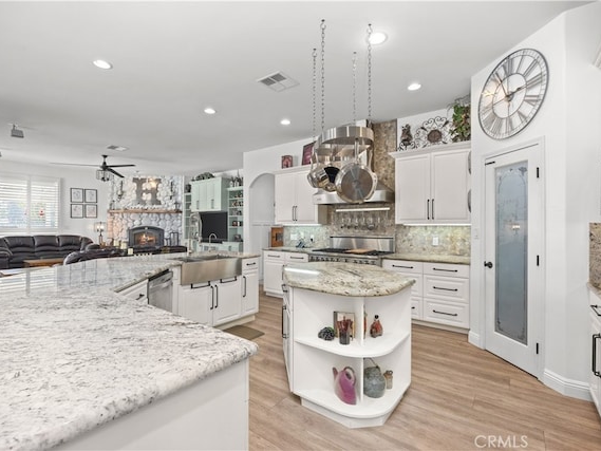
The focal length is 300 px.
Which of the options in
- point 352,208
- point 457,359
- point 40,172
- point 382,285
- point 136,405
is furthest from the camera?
point 40,172

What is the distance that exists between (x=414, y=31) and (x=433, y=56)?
1.62ft

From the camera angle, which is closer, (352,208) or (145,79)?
(145,79)

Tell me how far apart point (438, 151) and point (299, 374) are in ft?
10.6

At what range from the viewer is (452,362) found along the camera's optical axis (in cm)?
283

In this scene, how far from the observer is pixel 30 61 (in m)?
2.90

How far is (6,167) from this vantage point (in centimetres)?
754

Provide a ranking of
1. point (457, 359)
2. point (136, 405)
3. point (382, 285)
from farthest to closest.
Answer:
point (457, 359) > point (382, 285) > point (136, 405)

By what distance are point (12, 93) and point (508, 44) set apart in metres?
5.33

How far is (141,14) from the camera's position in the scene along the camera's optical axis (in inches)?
89.5

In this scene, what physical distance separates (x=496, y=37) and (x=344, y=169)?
178cm

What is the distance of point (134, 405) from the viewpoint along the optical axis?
0.66 m

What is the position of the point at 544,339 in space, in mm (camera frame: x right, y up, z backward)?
(1965, -919, -2443)

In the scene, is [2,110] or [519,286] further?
[2,110]

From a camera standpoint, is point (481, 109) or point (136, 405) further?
point (481, 109)

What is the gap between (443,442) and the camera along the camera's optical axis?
5.87ft

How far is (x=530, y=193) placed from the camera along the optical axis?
257 centimetres

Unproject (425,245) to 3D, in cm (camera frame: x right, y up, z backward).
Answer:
(179, -29, -436)

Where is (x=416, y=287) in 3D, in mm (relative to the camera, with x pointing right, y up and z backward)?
(1481, -795, -3864)

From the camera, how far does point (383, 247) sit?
4698mm

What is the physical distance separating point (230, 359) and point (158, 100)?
3.93m

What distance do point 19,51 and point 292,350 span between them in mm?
3525

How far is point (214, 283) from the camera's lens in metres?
3.60
